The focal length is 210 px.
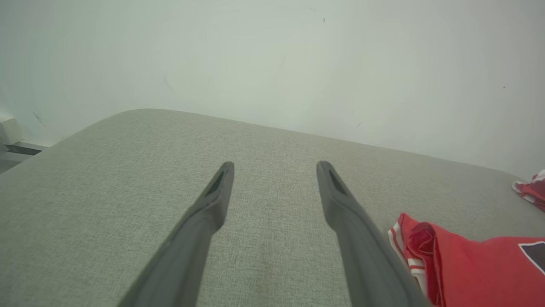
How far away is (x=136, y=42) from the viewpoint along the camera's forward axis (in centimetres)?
51.1

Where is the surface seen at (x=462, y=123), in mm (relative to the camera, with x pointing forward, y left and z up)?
(592, -573, 118)

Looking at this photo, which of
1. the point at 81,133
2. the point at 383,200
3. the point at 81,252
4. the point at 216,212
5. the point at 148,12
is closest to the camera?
the point at 216,212

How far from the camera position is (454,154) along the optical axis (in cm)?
64.5

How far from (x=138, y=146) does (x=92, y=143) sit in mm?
76

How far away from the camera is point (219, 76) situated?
1.813 ft

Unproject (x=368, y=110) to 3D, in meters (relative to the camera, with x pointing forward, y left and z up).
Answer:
(0.588, -0.277, 0.149)

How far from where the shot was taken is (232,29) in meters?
0.497

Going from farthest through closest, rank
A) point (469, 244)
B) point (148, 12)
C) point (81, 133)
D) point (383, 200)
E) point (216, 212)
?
1. point (148, 12)
2. point (81, 133)
3. point (383, 200)
4. point (469, 244)
5. point (216, 212)

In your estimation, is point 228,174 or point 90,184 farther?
point 90,184

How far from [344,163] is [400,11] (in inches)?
16.51

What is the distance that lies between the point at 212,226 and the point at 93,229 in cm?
18.5

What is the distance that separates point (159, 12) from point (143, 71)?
15.8 cm

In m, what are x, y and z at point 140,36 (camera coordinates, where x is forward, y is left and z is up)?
(0.505, 0.339, 0.321)

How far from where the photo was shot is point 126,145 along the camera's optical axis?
30.3cm

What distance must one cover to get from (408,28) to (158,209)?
0.648m

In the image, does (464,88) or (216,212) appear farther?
(464,88)

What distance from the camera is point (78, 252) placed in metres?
0.166

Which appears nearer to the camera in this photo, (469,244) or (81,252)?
(81,252)

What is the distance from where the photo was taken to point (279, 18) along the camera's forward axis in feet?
1.588

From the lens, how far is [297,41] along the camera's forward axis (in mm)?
508

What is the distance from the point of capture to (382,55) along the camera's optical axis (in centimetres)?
51.4

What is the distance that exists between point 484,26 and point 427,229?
616 millimetres
